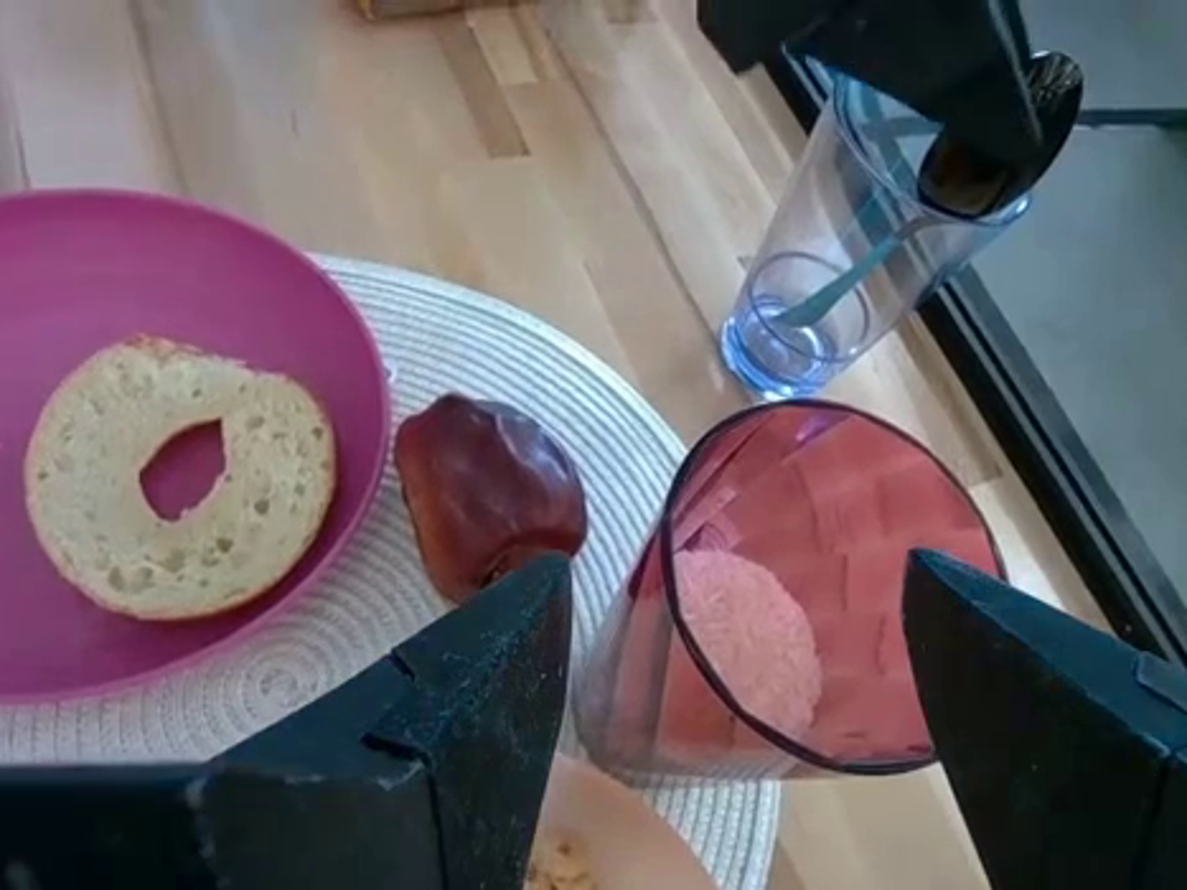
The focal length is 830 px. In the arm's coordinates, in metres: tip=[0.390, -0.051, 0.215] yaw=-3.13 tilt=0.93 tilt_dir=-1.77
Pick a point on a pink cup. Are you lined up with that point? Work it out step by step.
Pink cup: pixel (812, 690)
Spot straight below the gripper: (539, 821)
Error right in the image ≈ 0.072 m
Error up in the image ≈ 0.030 m
Image right, in the arm's axes = (cos(yaw), sin(yaw)) = (cos(-3.13), sin(-3.13)) = (-1.000, -0.012)
Image up, in the arm's axes = (-sin(yaw), cos(yaw)) = (0.012, -1.000)
Move = error right × image right + error up × image up = 0.072 × (-1.000, -0.012) + 0.030 × (0.012, -1.000) = (-0.072, -0.031) m
New position = tip + move = (0.390, -0.051) + (-0.072, -0.031) = (0.318, -0.082) m
Length of the move = √((-0.072)² + (-0.031)²) = 0.078 m
Lined up (within 0.02 m)? 0.078 ≥ 0.02, so no
